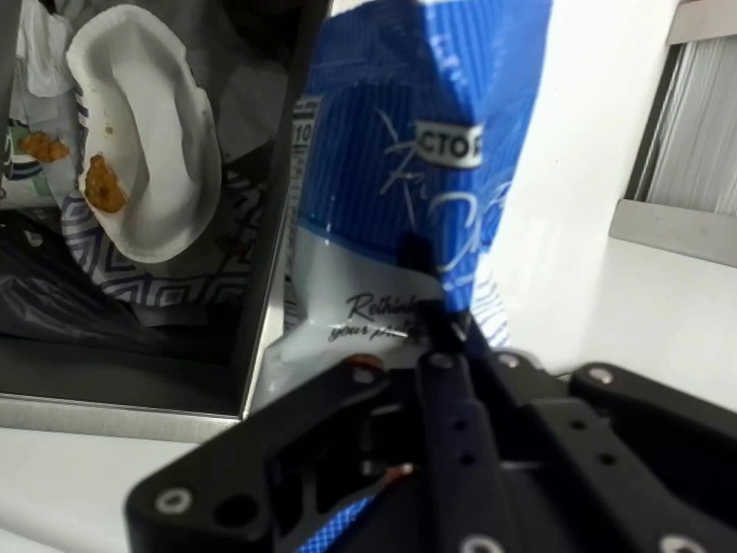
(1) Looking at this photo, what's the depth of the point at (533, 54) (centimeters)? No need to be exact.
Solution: 13 centimeters
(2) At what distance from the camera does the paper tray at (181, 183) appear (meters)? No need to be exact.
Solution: 0.39 meters
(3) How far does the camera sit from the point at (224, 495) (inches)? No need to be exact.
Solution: 3 inches
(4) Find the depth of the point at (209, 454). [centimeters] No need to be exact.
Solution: 9 centimeters
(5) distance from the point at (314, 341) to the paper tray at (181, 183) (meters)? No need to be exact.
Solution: 0.28 meters
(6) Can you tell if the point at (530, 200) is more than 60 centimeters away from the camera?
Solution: No
